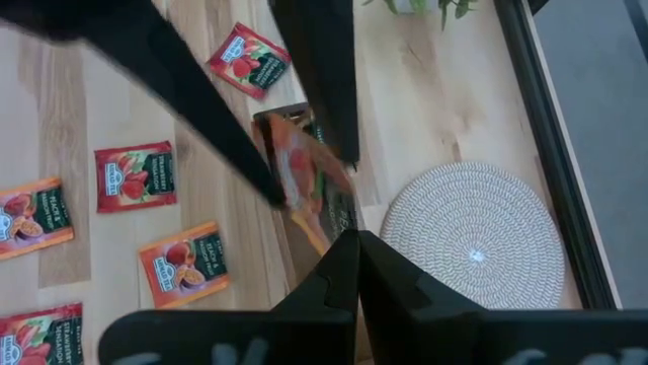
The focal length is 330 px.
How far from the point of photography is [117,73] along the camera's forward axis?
0.350m

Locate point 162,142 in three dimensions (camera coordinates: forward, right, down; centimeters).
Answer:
(33.7, -16.6, -4.4)

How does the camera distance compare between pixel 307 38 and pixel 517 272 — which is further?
pixel 517 272

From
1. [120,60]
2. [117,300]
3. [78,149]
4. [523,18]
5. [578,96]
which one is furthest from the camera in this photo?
[578,96]

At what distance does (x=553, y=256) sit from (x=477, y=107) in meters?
0.181

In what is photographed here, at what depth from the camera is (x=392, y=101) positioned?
0.374 metres

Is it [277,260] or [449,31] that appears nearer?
[277,260]

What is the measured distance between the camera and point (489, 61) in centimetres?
39.6

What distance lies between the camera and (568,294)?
0.346m

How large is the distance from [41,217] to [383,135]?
13.84 inches

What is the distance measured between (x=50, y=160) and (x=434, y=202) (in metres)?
0.394

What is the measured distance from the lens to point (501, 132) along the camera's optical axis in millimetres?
378

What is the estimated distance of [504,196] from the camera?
356 mm

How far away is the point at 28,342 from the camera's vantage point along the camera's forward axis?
11.45 inches

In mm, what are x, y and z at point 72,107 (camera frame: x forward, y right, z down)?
(338, -261, -80)

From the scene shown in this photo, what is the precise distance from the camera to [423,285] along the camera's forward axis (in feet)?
0.224

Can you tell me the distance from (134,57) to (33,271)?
349mm

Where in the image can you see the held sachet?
(303, 173)
